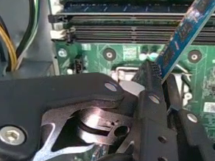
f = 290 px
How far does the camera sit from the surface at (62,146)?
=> about 108 millimetres
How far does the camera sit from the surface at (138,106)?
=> about 118 millimetres
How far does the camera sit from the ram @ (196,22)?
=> about 155 millimetres
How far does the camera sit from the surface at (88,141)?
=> about 115 millimetres
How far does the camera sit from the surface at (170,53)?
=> about 166 millimetres
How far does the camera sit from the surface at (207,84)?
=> about 262 millimetres
